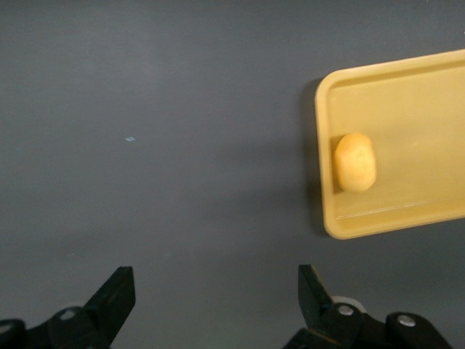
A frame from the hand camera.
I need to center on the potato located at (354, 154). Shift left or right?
right
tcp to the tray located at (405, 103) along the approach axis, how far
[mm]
284
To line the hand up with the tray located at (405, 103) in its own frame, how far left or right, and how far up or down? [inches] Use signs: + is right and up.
10.8, 6.0
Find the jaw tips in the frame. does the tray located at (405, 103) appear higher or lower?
higher
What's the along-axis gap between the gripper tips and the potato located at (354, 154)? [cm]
24.4
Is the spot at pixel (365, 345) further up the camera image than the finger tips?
no
